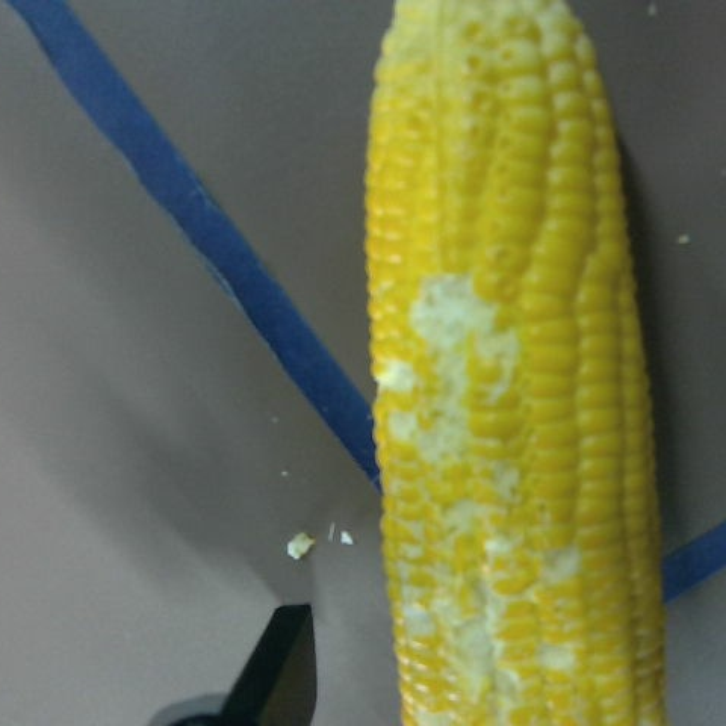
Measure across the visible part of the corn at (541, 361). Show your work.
Real size ≈ 4.6 cm
Endpoints: (373, 373), (644, 355)
Apparent size = √((644 - 373)² + (373 - 355)²) = 272 px
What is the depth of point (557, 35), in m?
0.105
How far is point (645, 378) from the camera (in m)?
0.119
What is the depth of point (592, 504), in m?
0.111
